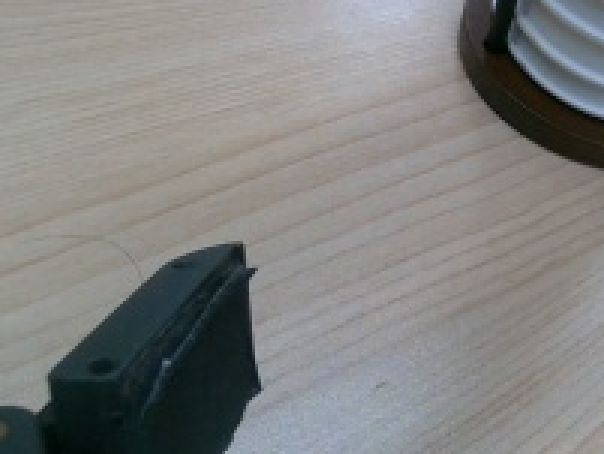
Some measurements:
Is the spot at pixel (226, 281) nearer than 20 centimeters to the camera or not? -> Yes.
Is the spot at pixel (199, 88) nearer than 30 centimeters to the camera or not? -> Yes.
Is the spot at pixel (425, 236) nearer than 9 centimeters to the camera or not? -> No.
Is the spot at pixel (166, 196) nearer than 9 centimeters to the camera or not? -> No.
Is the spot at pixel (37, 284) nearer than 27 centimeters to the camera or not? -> Yes.
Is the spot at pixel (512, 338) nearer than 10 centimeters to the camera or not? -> No.
